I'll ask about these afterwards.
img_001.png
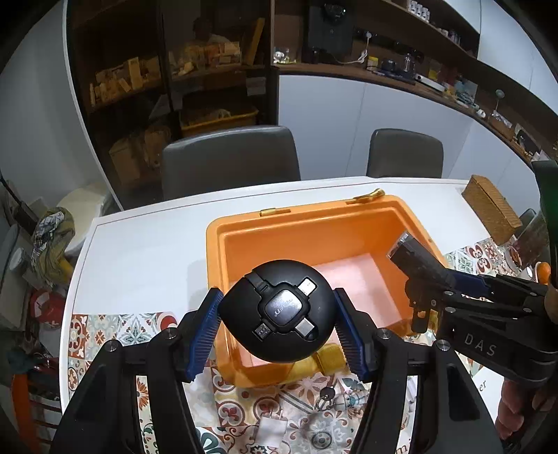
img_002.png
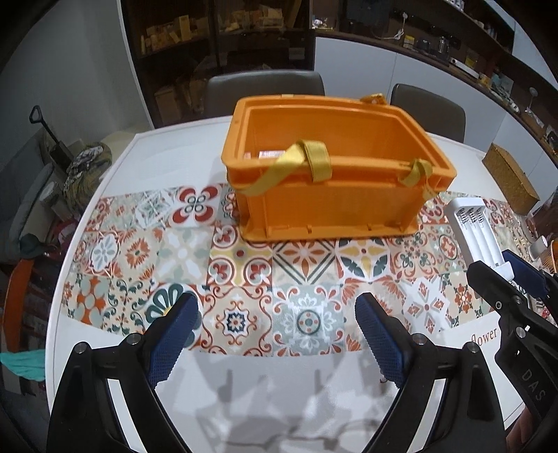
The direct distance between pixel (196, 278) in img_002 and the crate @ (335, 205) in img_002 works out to 8.5 in.
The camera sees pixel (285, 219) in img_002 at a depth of 11.5 in.
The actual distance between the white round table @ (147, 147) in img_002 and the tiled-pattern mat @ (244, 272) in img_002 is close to 19.7 in.
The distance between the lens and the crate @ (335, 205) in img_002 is 10.4 in.
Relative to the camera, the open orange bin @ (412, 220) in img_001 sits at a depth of 10.7 in.
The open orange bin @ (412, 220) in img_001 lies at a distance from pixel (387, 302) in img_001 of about 6.0 in.
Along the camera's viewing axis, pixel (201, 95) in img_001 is 37.0 in out.
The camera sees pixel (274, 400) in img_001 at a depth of 9.7 in.
